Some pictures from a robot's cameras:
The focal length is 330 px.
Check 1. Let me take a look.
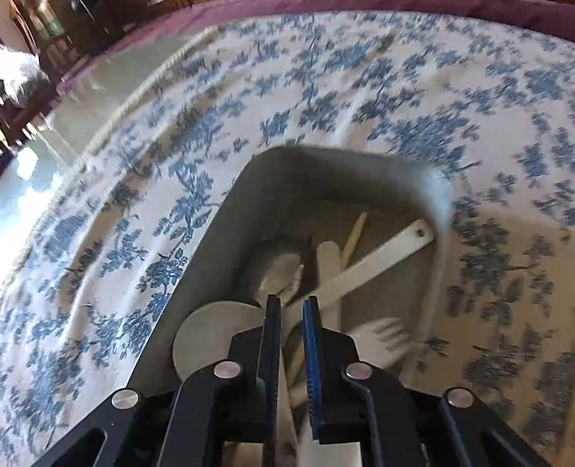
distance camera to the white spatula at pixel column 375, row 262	7.3 in
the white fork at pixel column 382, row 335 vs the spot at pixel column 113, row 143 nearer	The white fork at pixel column 382, row 335
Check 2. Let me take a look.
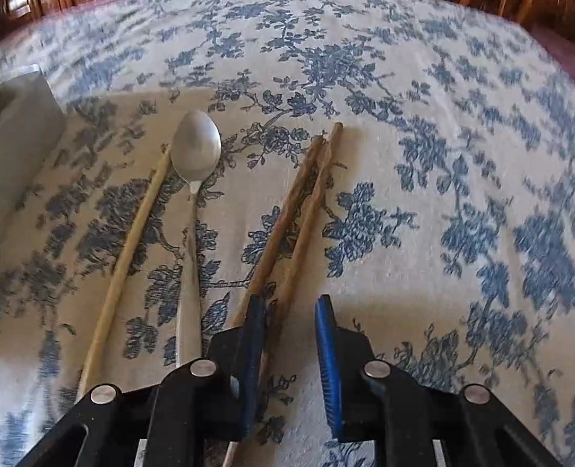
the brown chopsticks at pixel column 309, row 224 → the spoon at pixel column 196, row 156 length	3.0 in
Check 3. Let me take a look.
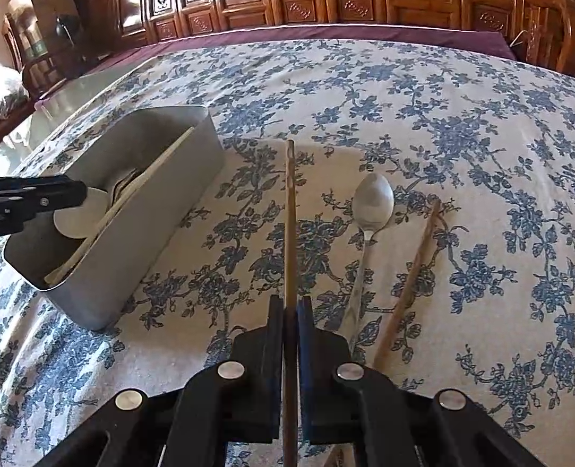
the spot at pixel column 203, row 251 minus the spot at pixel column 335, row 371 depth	6.0 in
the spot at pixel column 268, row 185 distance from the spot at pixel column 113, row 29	74.4 in
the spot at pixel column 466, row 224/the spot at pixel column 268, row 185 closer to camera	The spot at pixel column 466, row 224
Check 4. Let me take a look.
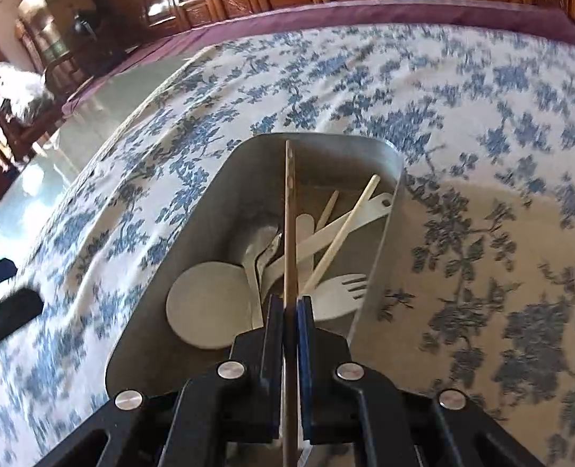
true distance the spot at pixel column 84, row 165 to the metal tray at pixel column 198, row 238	14.8 in
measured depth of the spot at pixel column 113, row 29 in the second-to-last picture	55.9 in
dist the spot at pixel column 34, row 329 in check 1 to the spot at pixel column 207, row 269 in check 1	9.3 in
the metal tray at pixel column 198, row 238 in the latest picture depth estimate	8.3 in
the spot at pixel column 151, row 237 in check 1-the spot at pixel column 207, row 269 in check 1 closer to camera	The spot at pixel column 207, row 269 in check 1
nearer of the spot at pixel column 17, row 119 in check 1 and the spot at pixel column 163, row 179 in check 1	The spot at pixel column 163, row 179 in check 1
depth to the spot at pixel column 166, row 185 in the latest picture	13.0 in
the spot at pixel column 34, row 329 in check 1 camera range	9.8 in
